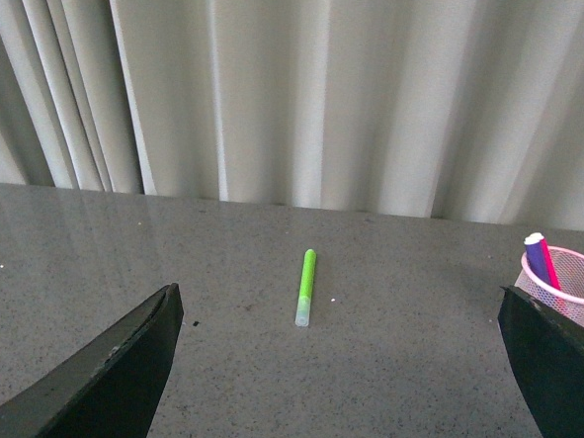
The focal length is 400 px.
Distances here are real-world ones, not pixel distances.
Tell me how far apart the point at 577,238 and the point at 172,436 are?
667 millimetres

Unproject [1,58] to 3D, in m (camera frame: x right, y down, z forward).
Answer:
(-0.449, -0.247, 0.615)

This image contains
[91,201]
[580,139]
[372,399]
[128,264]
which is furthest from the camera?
[91,201]

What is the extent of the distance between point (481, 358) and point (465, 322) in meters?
0.051

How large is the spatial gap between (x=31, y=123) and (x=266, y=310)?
0.539m

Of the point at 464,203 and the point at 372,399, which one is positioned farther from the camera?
the point at 464,203

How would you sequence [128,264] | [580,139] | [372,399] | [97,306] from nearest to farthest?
1. [372,399]
2. [97,306]
3. [128,264]
4. [580,139]

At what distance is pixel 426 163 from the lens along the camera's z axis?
24.24 inches

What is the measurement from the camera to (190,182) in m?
0.714

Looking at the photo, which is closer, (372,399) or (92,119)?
(372,399)

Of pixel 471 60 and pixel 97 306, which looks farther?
pixel 471 60

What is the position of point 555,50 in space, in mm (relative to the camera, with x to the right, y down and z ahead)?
(350, -223, 509)

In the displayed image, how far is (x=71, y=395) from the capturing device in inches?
2.50

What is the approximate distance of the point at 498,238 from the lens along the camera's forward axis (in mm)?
623

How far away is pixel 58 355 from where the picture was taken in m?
0.405

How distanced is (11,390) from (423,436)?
380 mm

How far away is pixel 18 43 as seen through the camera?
0.572m

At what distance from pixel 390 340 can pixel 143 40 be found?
513 millimetres

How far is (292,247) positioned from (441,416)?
0.298 m

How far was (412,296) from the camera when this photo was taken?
0.499 m

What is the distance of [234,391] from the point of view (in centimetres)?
37.5

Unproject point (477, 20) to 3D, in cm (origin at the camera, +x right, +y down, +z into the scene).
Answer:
(24.4, -26.1, 50.7)

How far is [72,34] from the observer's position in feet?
1.784
